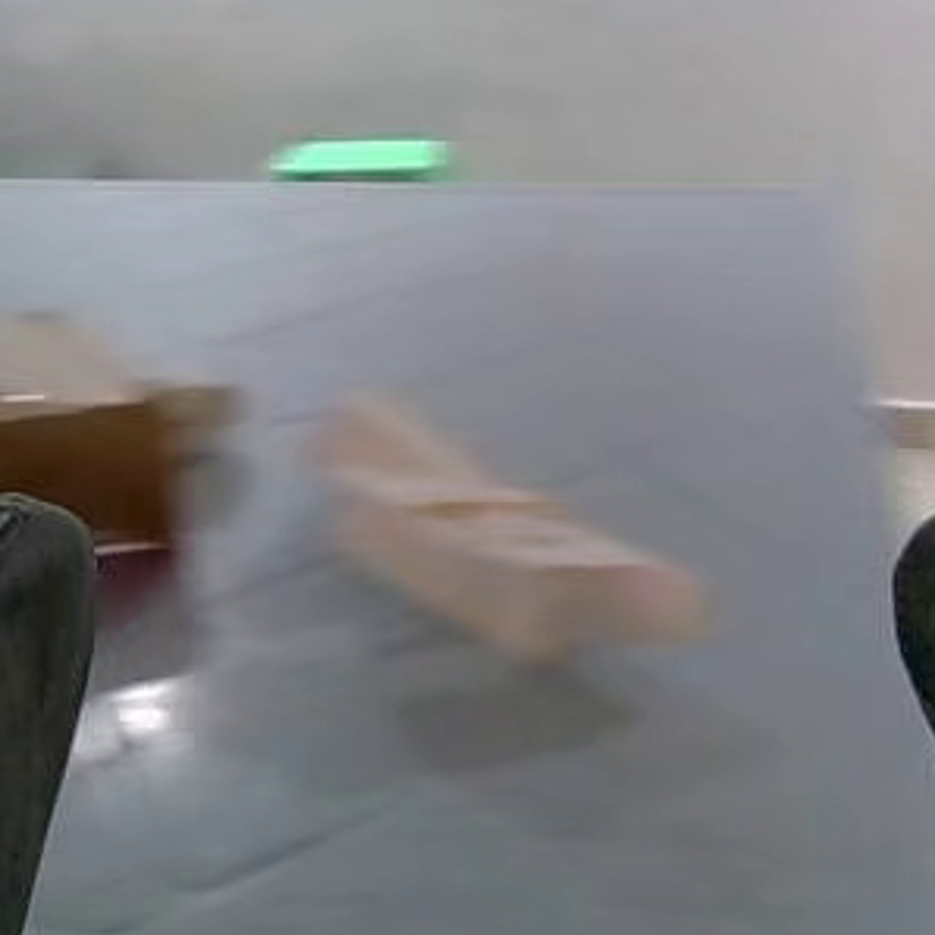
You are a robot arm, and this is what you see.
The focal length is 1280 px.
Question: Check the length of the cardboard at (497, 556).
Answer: 105 millimetres.

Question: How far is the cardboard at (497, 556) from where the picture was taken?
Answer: 324 millimetres.

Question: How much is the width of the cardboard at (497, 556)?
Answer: 42 millimetres.

